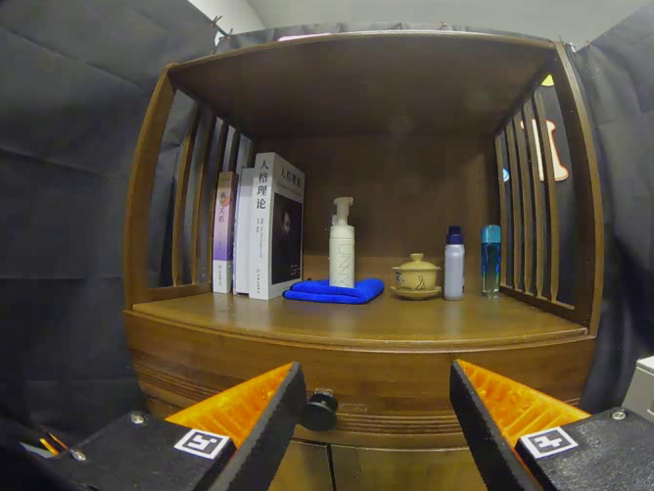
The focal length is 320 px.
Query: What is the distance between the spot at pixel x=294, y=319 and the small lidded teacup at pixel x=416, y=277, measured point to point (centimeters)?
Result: Straight line: 23.2cm.
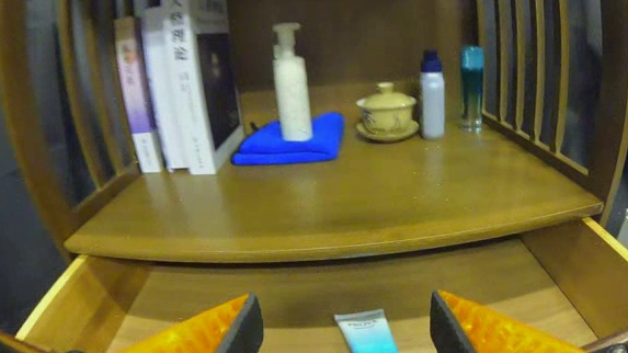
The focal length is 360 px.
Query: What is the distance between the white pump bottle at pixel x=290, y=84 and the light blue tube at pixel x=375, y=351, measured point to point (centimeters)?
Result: Straight line: 37.5cm.
